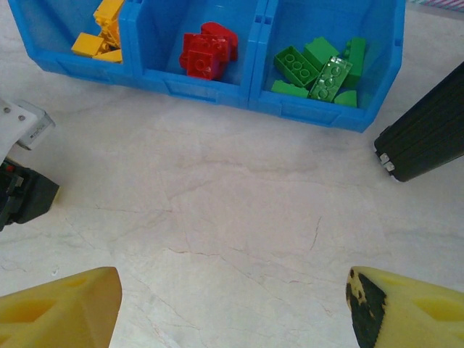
[request] How far left/right must the TCP travel to sit in line with the red lego at pixel 212,28?
[A] left 0.027 m [B] right 0.027 m
[reply] A
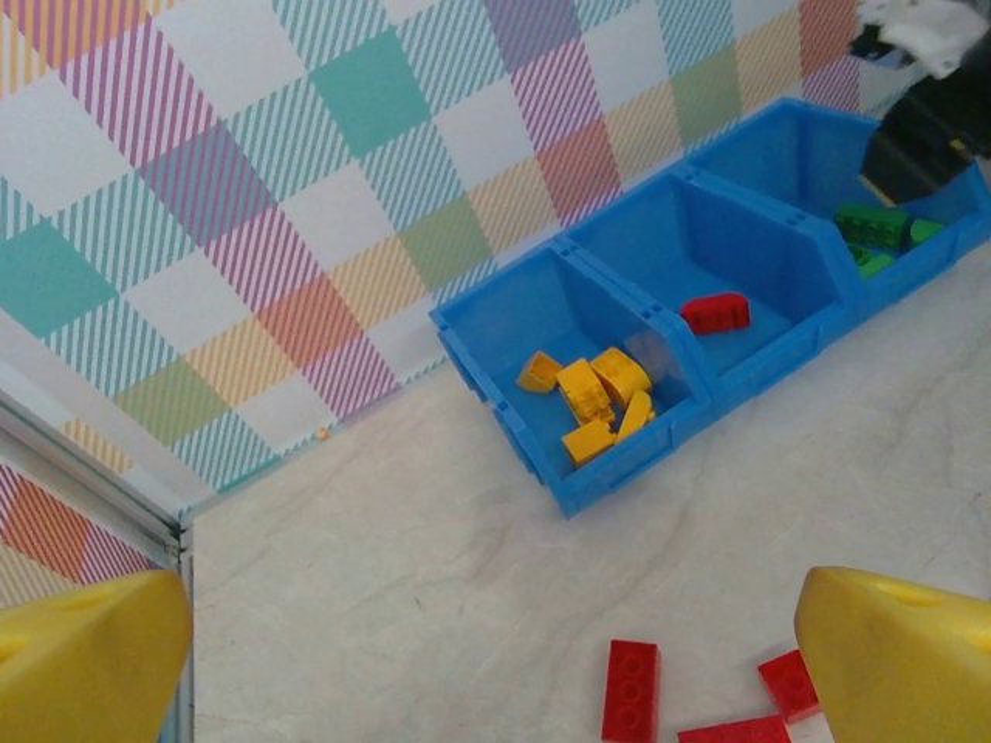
[request] How far left/right must the TCP travel to sit in line with the red lego at pixel 630,715?
[A] left 0.093 m [B] right 0.093 m
[reply] B
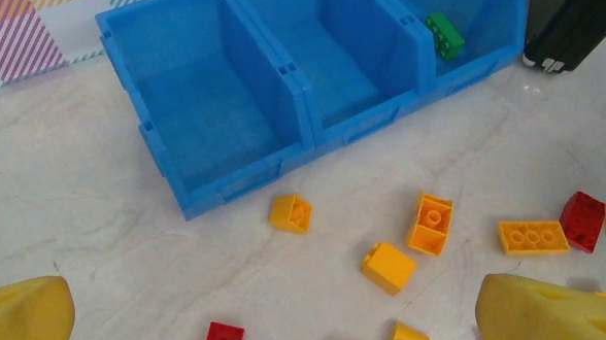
[request] How far left/right must the TCP travel to sit in line with the blue bin at pixel 225,128?
[A] left 0.056 m [B] right 0.056 m
[reply] A
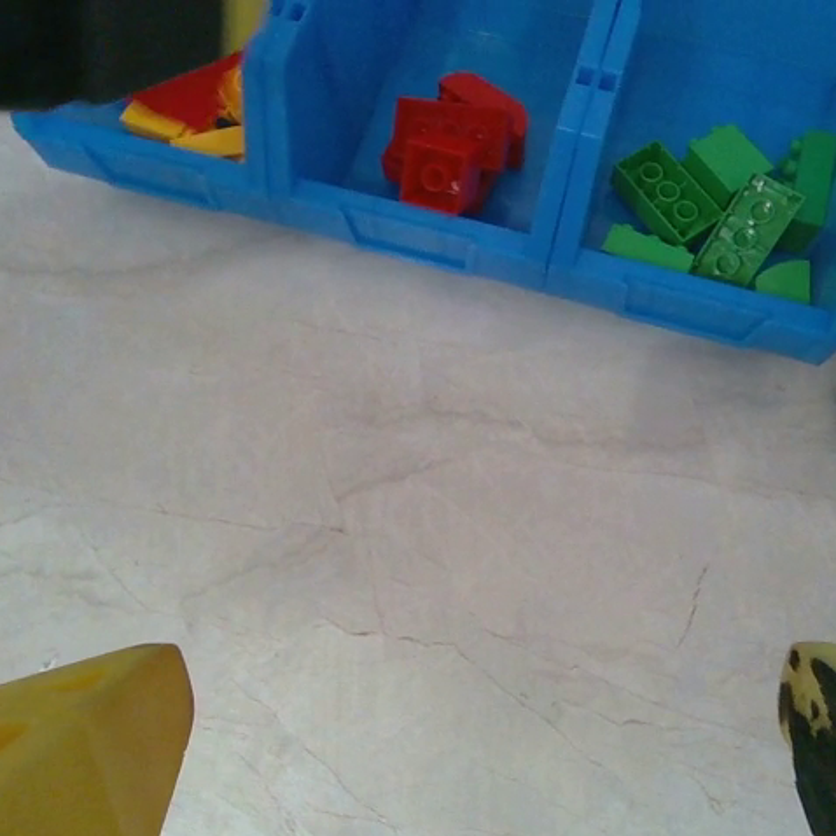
[request] How far left/right must the TCP travel to sit in line with the smooth red studded plastic brick at pixel 441,174?
[A] left 0.021 m [B] right 0.021 m
[reply] A
